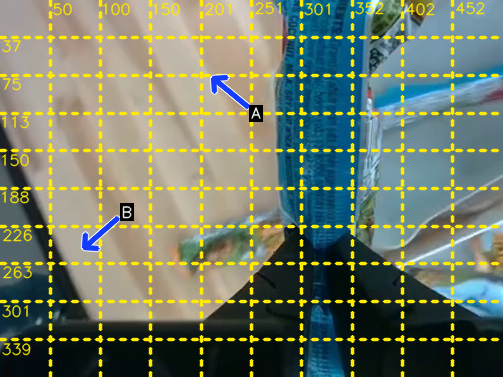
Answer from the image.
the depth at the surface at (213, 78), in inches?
The surface at (213, 78) sits about 13.6 inches away.
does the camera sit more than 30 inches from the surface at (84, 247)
nope
